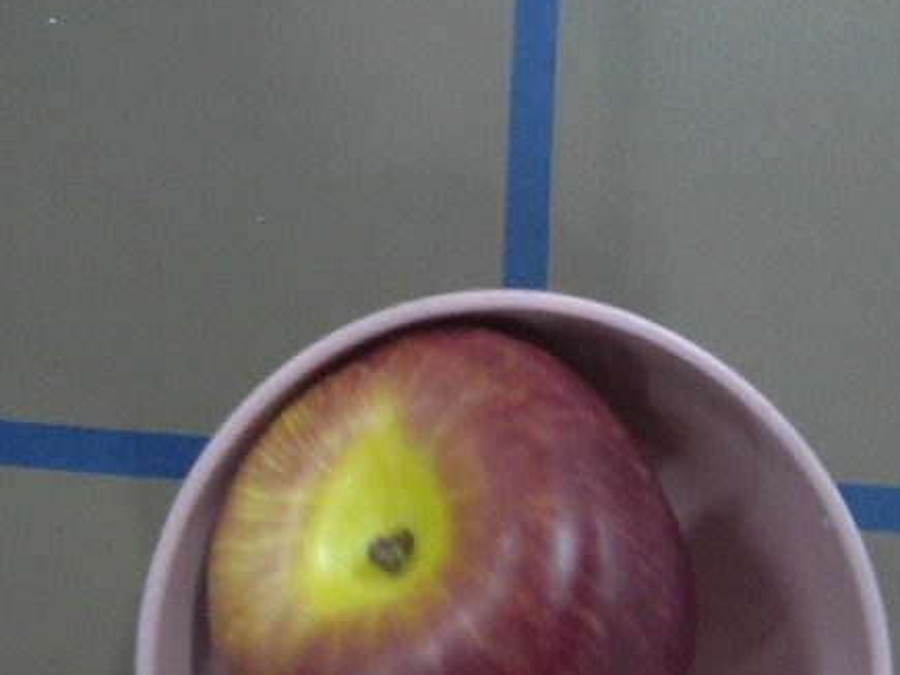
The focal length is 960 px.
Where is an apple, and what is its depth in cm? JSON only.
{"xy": [447, 566], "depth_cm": 14.7}
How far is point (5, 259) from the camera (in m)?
0.216
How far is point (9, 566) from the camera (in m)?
0.211
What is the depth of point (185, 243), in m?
0.216
